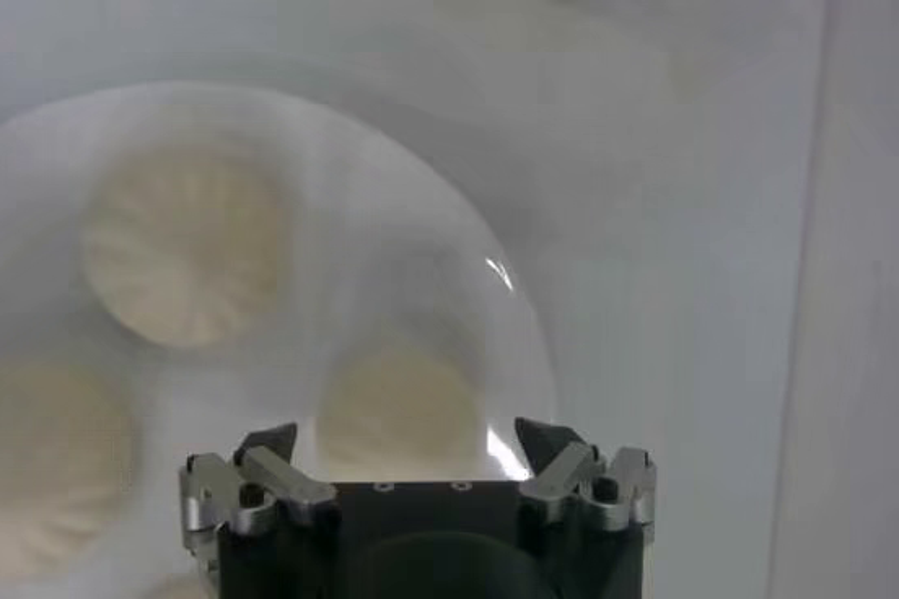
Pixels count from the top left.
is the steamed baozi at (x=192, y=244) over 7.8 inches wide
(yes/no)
No.
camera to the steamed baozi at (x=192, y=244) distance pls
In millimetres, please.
Approx. 229 millimetres.
